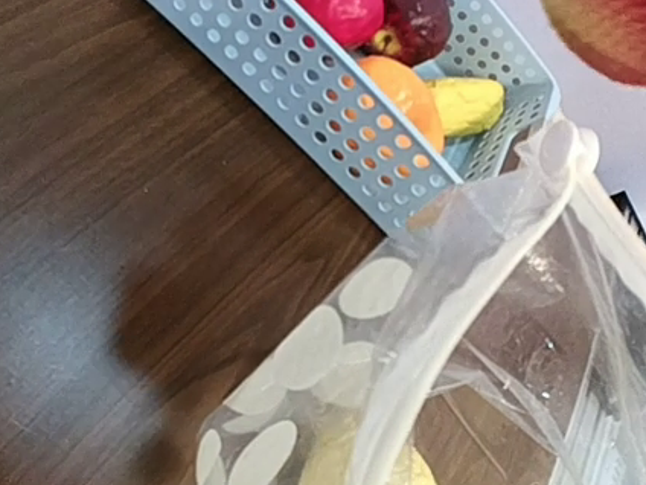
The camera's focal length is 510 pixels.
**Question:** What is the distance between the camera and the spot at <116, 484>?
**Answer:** 20.2cm

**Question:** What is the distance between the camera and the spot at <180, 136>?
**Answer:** 27.9cm

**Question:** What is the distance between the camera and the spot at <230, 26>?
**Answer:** 27.2cm

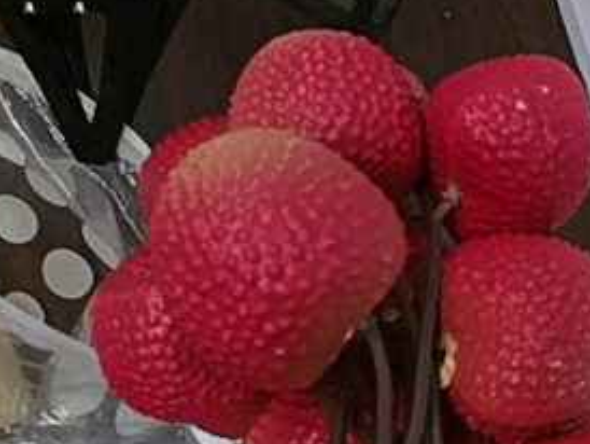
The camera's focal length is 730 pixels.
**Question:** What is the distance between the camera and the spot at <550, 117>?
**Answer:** 10.7cm

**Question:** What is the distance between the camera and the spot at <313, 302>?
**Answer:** 9.2cm

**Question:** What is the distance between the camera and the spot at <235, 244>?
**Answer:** 9.3cm

